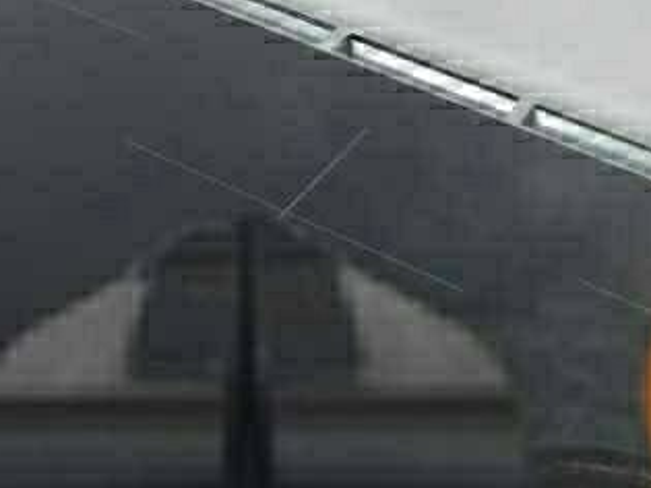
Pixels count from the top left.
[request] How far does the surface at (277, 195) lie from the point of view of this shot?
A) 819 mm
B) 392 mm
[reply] A) 819 mm
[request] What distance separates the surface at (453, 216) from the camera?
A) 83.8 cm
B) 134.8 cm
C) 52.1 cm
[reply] A) 83.8 cm
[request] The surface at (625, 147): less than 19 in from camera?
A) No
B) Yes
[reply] A) No
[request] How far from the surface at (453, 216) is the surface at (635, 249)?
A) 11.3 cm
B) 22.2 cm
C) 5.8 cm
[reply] A) 11.3 cm
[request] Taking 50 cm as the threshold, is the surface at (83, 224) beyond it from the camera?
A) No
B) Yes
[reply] B) Yes
